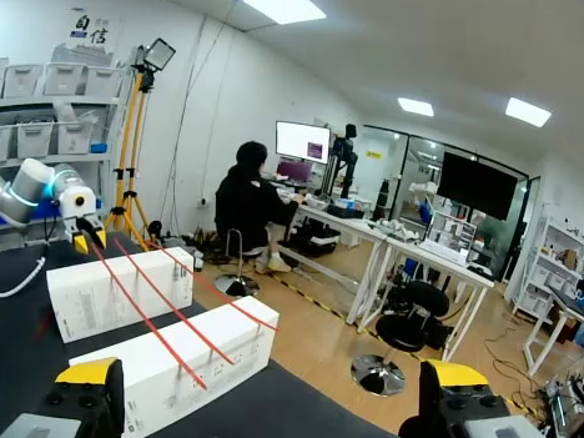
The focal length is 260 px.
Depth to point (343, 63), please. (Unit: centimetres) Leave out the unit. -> 320.7
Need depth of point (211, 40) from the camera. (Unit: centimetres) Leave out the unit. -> 237.2
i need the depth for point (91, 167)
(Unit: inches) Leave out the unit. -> 70.3
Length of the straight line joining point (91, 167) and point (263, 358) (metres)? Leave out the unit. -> 2.317
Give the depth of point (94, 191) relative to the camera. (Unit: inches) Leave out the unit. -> 73.1
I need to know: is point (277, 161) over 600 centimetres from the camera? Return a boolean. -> false
